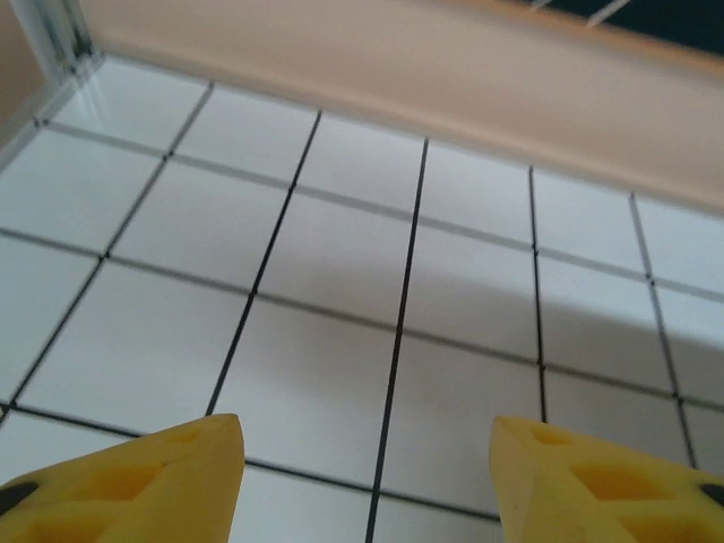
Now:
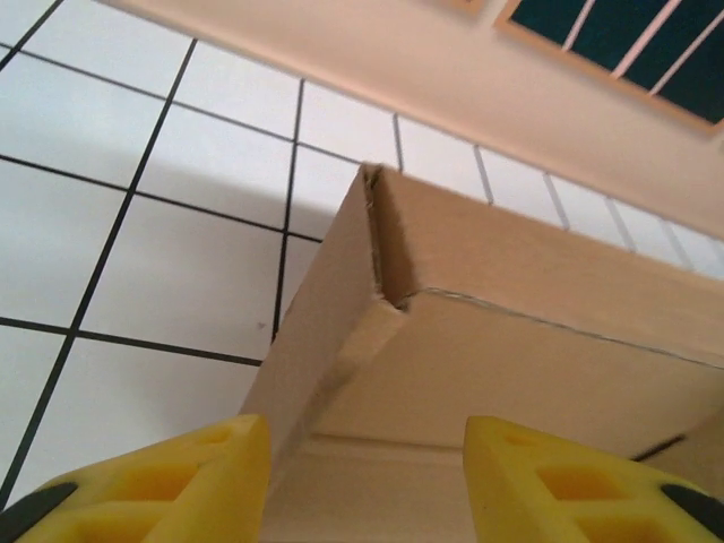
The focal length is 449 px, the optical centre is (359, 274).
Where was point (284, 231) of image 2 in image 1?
[539, 363]
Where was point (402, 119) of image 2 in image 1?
[640, 200]
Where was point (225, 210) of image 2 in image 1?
[481, 345]
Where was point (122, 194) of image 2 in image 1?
[392, 335]
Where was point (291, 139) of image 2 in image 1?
[530, 247]
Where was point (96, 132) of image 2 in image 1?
[362, 268]
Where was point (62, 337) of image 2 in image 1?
[367, 498]
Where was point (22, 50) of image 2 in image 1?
[297, 188]
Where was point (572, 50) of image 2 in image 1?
out of view
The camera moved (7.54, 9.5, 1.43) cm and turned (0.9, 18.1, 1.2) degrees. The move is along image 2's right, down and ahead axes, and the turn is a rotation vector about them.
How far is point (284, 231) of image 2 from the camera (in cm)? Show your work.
Match in image 1: (539, 363)
Lens distortion: small
With the camera's turn undone = (539, 363) rotated by (-0.9, -18.1, -1.2) degrees = (390, 362)
Shift in y = 362 - 231 = 131 px
Pixels from centre = 362 - 274 = 88 px
Depth = (focal length * move down - pixels from centre * move ahead) / shift = (449 * 9.5 - 88 * 1.43) / 131 = (4265.5 - 125.84) / 131 = 4139.66 / 131 = 31.6 cm
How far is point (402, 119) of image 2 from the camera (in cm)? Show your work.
Match in image 1: (640, 200)
Lens distortion: small
With the camera's turn undone = (640, 200) rotated by (-0.9, -18.1, -1.2) degrees = (469, 212)
Shift in y = 212 - 119 = 93 px
Pixels from centre = 212 - 274 = -62 px
Depth = (focal length * move down - pixels from centre * move ahead) / shift = (449 * 9.5 - (-62) * 1.43) / 93 = (4265.5 - (-88.66)) / 93 = 4354.16 / 93 = 46.8 cm
